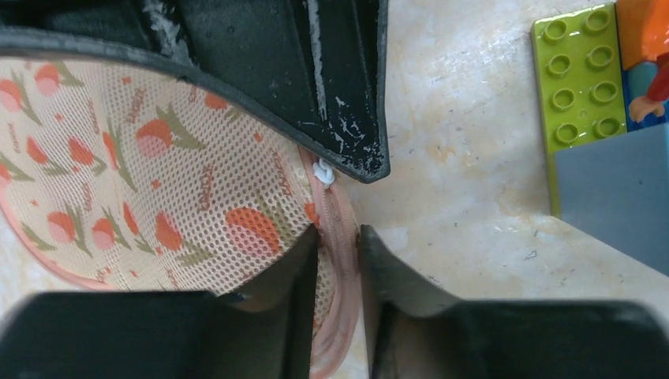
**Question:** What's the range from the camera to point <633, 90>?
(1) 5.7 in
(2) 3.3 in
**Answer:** (1) 5.7 in

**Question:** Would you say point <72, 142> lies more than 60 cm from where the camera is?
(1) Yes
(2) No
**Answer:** (2) No

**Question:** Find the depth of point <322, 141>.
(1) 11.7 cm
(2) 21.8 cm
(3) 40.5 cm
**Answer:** (1) 11.7 cm

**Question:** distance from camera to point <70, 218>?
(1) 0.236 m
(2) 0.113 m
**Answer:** (1) 0.236 m

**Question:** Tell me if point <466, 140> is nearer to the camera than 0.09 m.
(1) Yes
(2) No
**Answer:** (2) No

